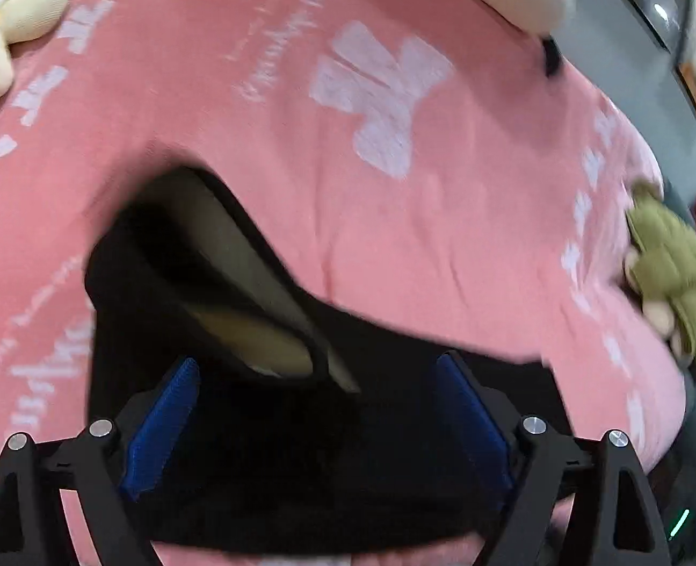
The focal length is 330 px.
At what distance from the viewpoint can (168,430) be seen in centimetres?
8.5

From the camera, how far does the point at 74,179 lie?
30.4 cm

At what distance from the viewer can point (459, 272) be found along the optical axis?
476mm

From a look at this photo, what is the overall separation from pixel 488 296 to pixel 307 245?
0.269m

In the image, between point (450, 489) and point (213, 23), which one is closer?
point (450, 489)

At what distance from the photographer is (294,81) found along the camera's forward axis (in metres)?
0.453

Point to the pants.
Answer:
(220, 285)

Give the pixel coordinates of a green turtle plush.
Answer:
(677, 274)

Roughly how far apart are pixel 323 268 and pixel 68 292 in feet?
0.986

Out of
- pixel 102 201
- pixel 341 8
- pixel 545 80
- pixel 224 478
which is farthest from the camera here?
pixel 545 80

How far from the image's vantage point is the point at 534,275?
579 mm

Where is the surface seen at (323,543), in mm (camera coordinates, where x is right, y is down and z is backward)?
(-11, 173, -171)

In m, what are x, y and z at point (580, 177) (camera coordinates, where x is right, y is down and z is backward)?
(0.615, -0.263, -0.681)

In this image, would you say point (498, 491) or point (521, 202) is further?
point (521, 202)

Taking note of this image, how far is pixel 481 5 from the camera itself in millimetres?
473

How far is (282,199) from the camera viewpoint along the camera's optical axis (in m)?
0.446

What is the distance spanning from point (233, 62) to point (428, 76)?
0.344 m

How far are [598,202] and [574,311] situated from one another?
426mm

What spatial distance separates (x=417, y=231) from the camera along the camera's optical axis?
51.0 cm
